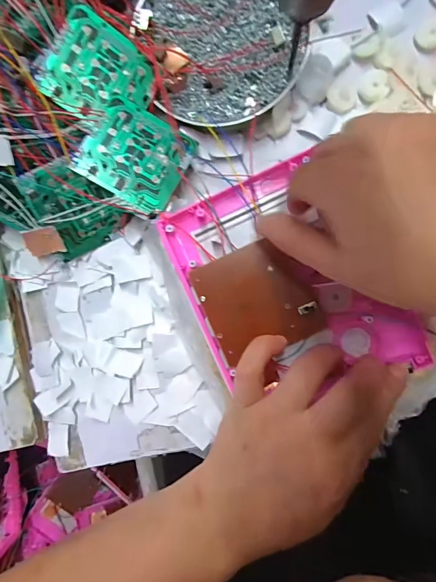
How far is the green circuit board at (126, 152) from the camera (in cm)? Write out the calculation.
Endpoints: (86, 136), (175, 190)
Real size: about 7.8 cm
Size in pixels = sqrt((175 - 86)^2 + (190 - 136)^2) = 104 px
Focal length: about 360 px
Distance = focal length * real size / size in pixels = 360 * 7.8 / 104 = 27.0 cm
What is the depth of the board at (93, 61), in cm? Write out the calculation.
Endpoints: (55, 38), (146, 109)
Real size: about 8.4 cm
Size in pixels = sqrt((146 - 55)^2 + (109 - 38)^2) = 115 px
Distance = focal length * real size / size in pixels = 360 * 8.4 / 115 = 26.3 cm
